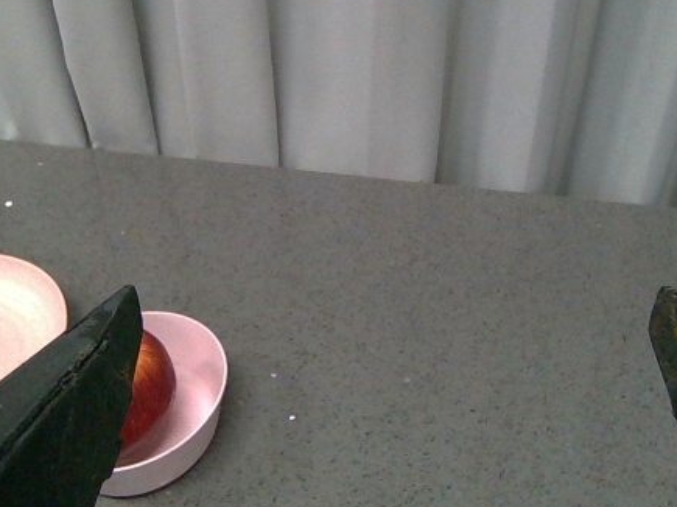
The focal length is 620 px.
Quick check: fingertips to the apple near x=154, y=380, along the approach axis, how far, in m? 0.178
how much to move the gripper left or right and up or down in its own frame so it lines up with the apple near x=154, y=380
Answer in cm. 11.5 left, 22.7 down
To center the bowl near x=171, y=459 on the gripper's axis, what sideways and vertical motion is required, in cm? 10.3 left, 25.9 down
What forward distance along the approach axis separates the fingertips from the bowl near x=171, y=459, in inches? 5.8
